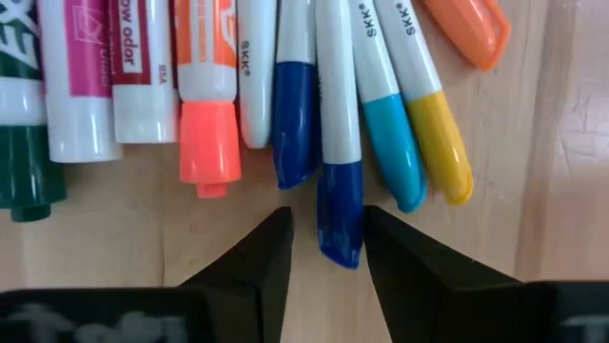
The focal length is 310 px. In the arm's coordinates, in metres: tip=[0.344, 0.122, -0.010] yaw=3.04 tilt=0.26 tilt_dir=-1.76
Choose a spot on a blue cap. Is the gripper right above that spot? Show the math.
Blue cap: at (339, 185)
Going straight down, the gripper lands at: (334, 224)
Gap right in the image ~ 0.000 m
Gap up in the image ~ 0.016 m
Image right, in the arm's axes = (cos(yaw), sin(yaw)) = (cos(3.04), sin(3.04)) = (-0.995, 0.101)
Image up, in the arm's axes = (-sin(yaw), cos(yaw)) = (-0.101, -0.995)
Move = gap right * image right + gap up * image up = 0.000 * (-0.995, 0.101) + 0.016 * (-0.101, -0.995) = (-0.002, -0.016) m
Target = tip + move = (0.344, 0.122) + (-0.002, -0.016) = (0.342, 0.106) m
Distance to move = sqrt((-0.002)**2 + (-0.016)**2) = 0.016 m
Lined up (within 0.02 m)? 0.016 < 0.02, so yes
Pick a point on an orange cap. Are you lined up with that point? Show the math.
Orange cap: at (210, 163)
Going straight down, the gripper lands at: (334, 224)
Gap right in the image ~ -0.037 m
Gap up in the image ~ 0.022 m
Image right, in the arm's axes = (cos(yaw), sin(yaw)) = (cos(3.04), sin(3.04)) = (-0.995, 0.101)
Image up, in the arm's axes = (-sin(yaw), cos(yaw)) = (-0.101, -0.995)
Move = gap right * image right + gap up * image up = -0.037 * (-0.995, 0.101) + 0.022 * (-0.101, -0.995) = (0.035, -0.026) m
Target = tip + move = (0.344, 0.122) + (0.035, -0.026) = (0.379, 0.096) m
Distance to move = sqrt(0.035**2 + (-0.026)**2) = 0.044 m
Lined up (within 0.02 m)? 0.044 >= 0.02, so no
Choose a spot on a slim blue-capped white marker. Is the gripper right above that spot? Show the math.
Slim blue-capped white marker: at (392, 133)
Going straight down, the gripper lands at: (334, 224)
Gap right in the image ~ 0.017 m
Gap up in the image ~ 0.032 m
Image right, in the arm's axes = (cos(yaw), sin(yaw)) = (cos(3.04), sin(3.04)) = (-0.995, 0.101)
Image up, in the arm's axes = (-sin(yaw), cos(yaw)) = (-0.101, -0.995)
Move = gap right * image right + gap up * image up = 0.017 * (-0.995, 0.101) + 0.032 * (-0.101, -0.995) = (-0.020, -0.030) m
Target = tip + move = (0.344, 0.122) + (-0.020, -0.030) = (0.324, 0.092) m
Distance to move = sqrt((-0.020)**2 + (-0.030)**2) = 0.036 m
Lined up (within 0.02 m)? 0.036 >= 0.02, so no
